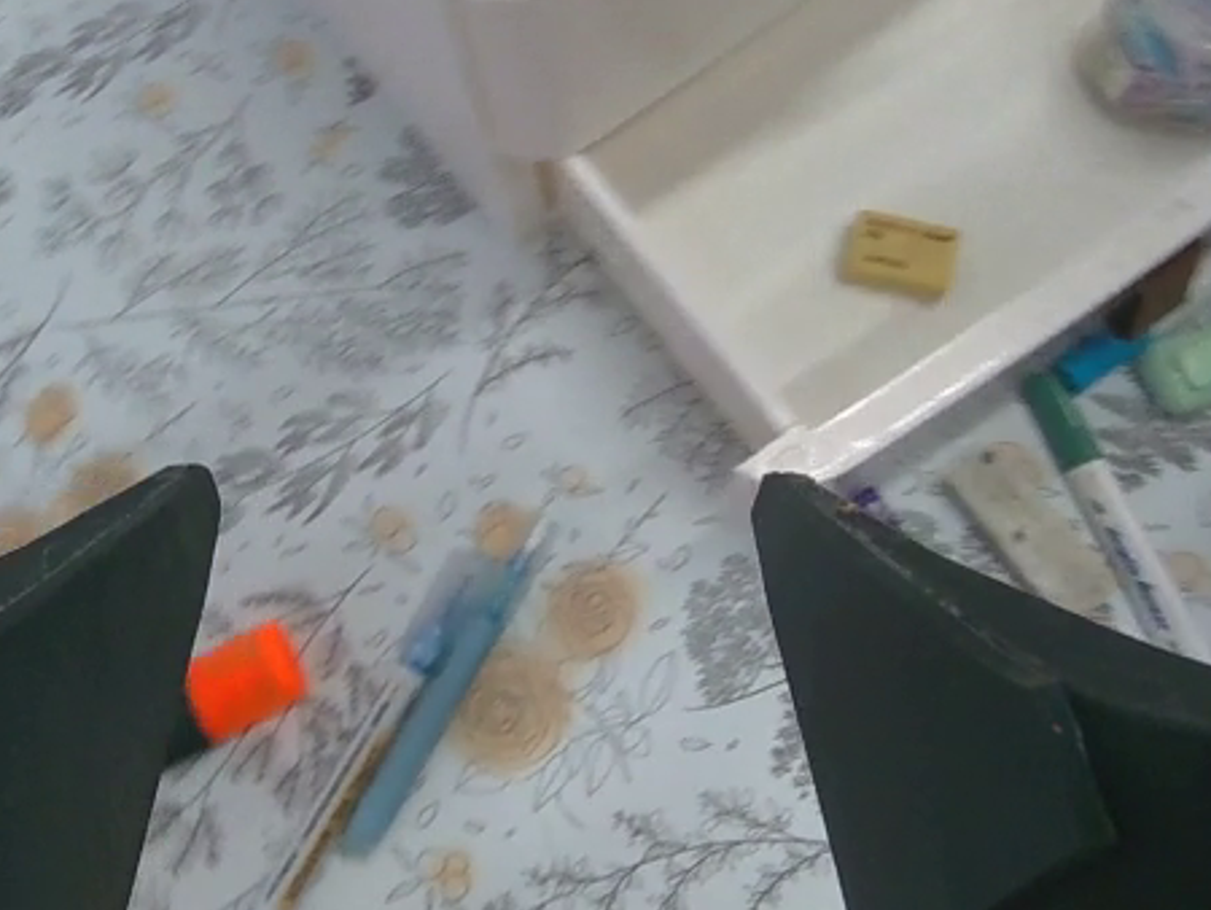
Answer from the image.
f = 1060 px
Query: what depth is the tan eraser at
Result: 33.9cm
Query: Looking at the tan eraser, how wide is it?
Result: 3.4cm
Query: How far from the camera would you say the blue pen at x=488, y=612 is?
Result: 33.4cm
